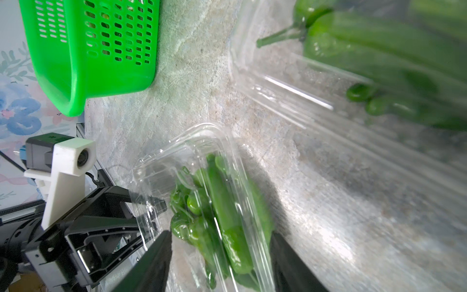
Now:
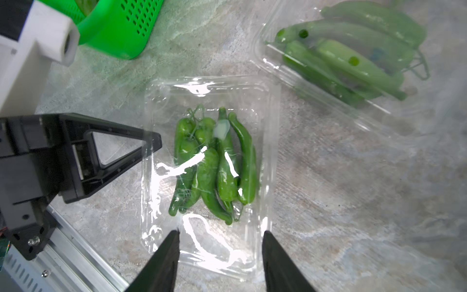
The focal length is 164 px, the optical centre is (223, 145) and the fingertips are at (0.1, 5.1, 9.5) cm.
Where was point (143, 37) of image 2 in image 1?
[149, 63]
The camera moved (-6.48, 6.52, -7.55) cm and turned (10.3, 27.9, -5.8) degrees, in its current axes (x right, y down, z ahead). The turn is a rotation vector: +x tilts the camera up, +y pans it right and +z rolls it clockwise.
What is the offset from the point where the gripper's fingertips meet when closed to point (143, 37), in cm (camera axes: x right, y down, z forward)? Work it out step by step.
Same point in image 1: (149, 63)
Lens distortion: small
Corrected for the turn = (149, 63) rotated by (-10.3, -27.9, 5.8) degrees = (41, 58)
Parallax in x = 41 - 143 = -102 px
Pixels from centre = 41 - 223 = -182 px
Depth = (focal length * move right - pixels from centre * move ahead) / parallax = (164 * (-6.48) - (-182) * (-7.55)) / (-102) = (-1062.72 - 1374.1) / (-102) = -2436.82 / (-102) = 23.9 cm
Right of the camera: about -11.5 cm
Down from the camera: about -14.8 cm
From the fingertips = (right, down, depth) - fingertips = (-11.5, -14.8, 23.9) - (0.1, 5.1, 9.5) = (-11.6, -19.9, 14.4) cm
Between the fingers? no
